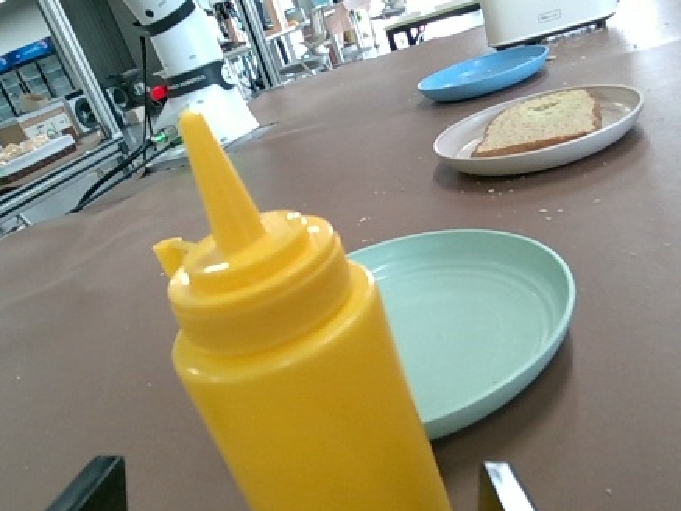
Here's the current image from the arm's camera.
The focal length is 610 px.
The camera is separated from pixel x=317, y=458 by 123 millimetres.
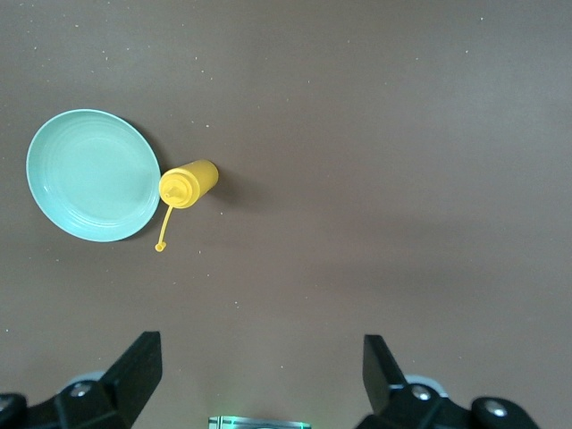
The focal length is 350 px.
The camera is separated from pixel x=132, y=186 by 532 millimetres.
